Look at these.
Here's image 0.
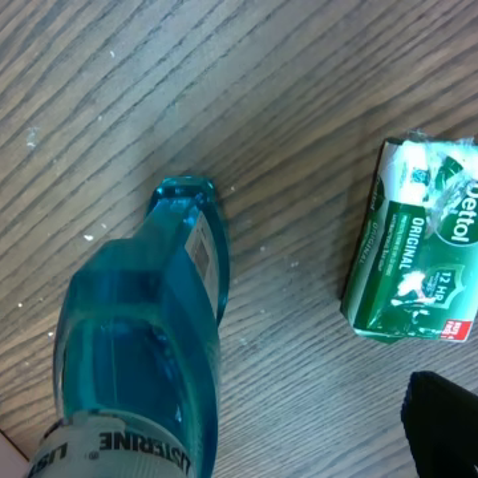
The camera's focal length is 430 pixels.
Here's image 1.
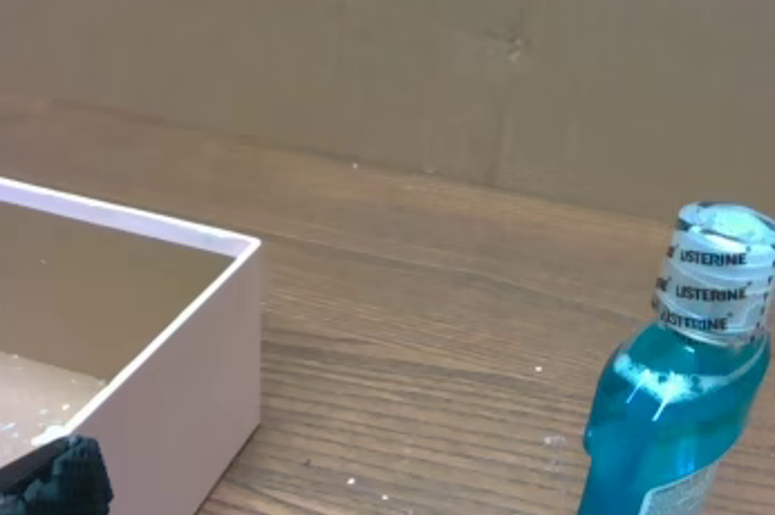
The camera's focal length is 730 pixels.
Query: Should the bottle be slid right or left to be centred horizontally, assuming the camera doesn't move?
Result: Left
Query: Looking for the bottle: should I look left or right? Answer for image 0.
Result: Left
